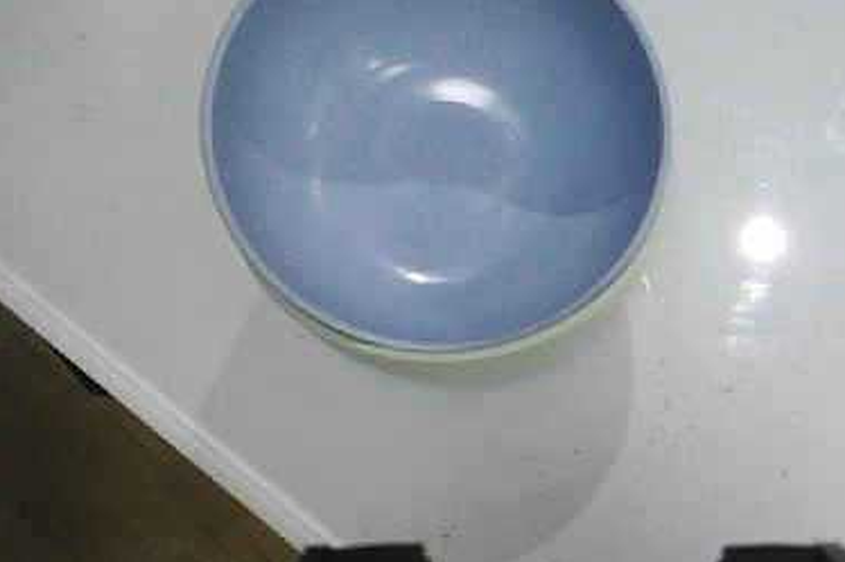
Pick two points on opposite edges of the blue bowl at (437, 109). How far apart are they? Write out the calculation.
True size ≈ 13.4 cm
Edge pixels: (204, 132), (665, 132)
Size in the image = 665 − 204 = 461 px
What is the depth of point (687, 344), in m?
0.371
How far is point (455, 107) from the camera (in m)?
0.386
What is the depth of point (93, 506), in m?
1.141
